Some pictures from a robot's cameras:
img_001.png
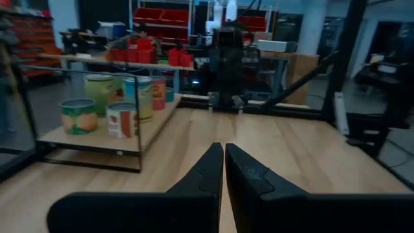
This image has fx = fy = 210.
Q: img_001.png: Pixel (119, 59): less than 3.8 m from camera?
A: Yep
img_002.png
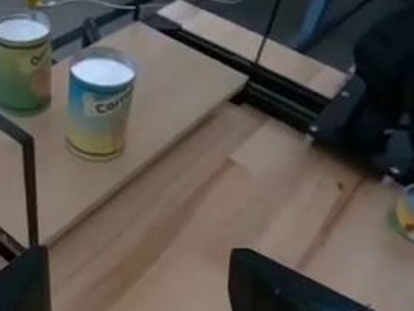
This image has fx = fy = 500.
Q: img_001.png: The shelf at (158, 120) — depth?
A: 0.5 m
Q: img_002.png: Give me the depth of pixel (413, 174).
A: 0.7 m
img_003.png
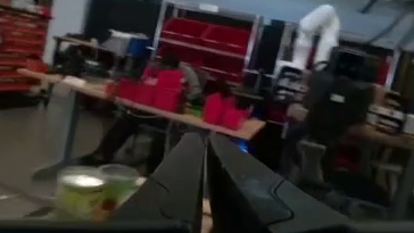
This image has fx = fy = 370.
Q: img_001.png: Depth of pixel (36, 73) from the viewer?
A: 3.8 m
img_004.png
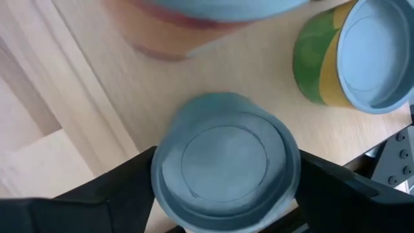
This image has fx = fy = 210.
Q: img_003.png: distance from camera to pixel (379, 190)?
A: 2.7 m
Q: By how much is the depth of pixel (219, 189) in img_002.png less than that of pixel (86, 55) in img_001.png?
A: 1.8 m
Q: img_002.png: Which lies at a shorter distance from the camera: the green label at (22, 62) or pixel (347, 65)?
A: The green label at (22, 62)
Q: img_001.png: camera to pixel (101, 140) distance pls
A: 0.4 m
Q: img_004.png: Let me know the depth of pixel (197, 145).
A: 0.1 m
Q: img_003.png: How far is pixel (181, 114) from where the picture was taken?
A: 2.4 m
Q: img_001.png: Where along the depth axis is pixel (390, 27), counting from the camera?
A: 4.4 m
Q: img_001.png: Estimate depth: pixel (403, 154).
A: 2.5 m
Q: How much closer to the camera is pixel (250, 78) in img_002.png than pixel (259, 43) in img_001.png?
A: 1.4 m
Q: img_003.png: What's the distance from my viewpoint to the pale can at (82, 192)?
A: 0.5 m
